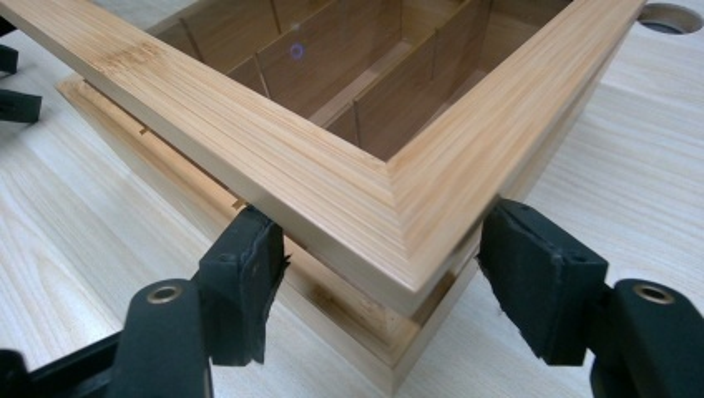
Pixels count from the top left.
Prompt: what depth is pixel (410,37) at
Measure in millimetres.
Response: 290

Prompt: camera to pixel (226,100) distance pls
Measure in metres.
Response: 0.093

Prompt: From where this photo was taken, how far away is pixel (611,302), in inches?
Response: 2.5

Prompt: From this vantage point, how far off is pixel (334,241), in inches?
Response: 2.7

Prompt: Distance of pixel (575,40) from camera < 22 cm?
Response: yes

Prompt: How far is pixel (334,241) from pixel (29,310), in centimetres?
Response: 22.6

